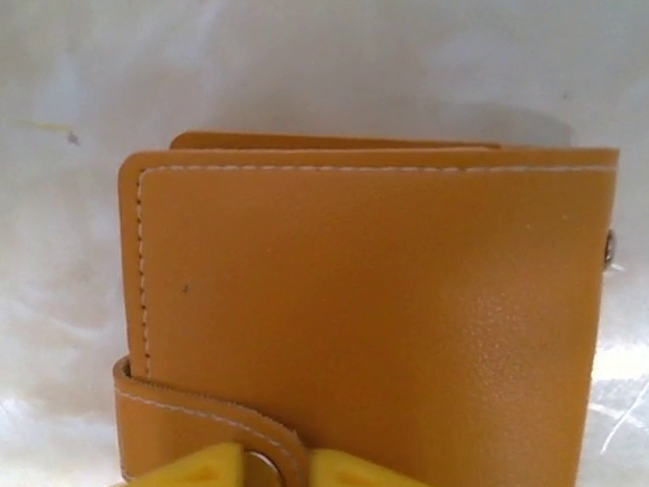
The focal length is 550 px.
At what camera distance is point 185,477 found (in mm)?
75

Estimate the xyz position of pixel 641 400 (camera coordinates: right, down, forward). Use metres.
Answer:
(0.058, 0.029, 0.104)

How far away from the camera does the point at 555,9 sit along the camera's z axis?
0.309 ft

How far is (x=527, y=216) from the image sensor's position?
7.9 cm

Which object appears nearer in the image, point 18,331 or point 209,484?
point 209,484

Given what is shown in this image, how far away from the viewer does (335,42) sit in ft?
0.319

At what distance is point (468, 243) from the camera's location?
79 mm

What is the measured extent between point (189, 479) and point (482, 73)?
80mm

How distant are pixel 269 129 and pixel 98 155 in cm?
3.4

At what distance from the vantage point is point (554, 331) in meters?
0.082

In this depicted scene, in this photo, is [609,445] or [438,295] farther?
[609,445]

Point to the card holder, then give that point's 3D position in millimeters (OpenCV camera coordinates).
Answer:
[381, 298], at (8, 8, 82)

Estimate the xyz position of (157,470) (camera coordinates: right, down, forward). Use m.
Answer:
(-0.024, 0.033, 0.077)

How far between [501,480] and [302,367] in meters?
0.035

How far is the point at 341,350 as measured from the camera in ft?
0.275

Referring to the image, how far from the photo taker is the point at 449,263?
0.263 ft

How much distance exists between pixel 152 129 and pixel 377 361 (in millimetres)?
59
